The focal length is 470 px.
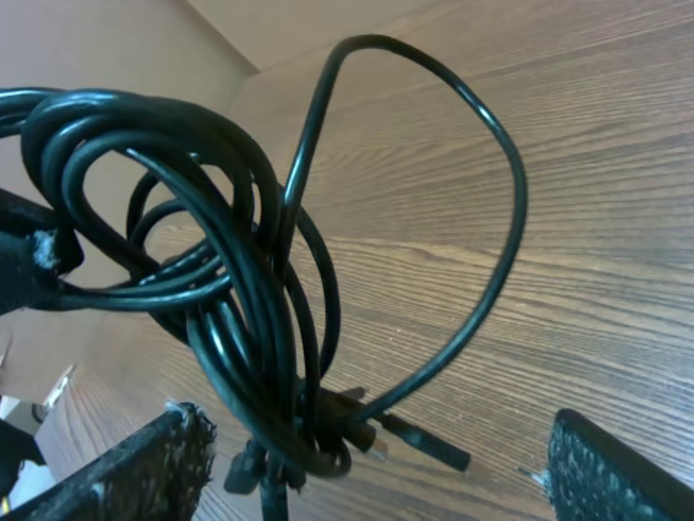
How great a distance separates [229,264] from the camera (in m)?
0.111

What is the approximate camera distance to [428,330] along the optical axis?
38.2cm

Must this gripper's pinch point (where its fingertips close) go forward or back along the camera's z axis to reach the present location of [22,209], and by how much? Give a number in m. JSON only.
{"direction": "forward", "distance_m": 0.020}

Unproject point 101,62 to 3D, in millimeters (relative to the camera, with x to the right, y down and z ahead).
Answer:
(-445, -361, 889)

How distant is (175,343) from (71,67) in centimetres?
55.4

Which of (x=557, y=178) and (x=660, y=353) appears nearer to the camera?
(x=660, y=353)

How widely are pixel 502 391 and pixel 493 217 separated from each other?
0.150 metres

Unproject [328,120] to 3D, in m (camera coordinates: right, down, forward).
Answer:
(-0.025, -0.202, 0.684)

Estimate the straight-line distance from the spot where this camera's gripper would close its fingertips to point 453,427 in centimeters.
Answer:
25.7

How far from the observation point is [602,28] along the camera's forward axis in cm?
41.0

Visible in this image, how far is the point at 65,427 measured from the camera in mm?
784

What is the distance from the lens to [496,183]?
1.337 ft

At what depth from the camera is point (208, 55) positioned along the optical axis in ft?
3.301

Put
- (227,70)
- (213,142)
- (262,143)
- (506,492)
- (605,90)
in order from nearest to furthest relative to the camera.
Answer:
(213,142) → (506,492) → (605,90) → (262,143) → (227,70)

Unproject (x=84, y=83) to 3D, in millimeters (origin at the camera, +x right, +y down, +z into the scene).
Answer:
(-469, -319, 878)

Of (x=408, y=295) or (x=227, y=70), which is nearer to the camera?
(x=408, y=295)

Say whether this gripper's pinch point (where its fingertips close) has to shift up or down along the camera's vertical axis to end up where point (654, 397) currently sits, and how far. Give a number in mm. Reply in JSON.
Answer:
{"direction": "down", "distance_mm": 43}

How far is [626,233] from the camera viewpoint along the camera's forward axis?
1.001 feet

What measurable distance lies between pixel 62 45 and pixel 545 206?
878mm

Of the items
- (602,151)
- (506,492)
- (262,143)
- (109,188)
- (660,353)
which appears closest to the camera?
(660,353)

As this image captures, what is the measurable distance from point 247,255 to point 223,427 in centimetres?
44.5

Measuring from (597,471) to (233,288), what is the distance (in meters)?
0.085

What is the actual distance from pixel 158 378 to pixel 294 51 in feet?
2.045

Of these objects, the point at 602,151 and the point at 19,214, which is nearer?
the point at 19,214

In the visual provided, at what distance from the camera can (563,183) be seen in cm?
35.9

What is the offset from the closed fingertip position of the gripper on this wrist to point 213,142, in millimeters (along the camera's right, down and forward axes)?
(-37, -60, 11)

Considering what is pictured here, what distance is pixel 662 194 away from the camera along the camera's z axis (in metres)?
0.300
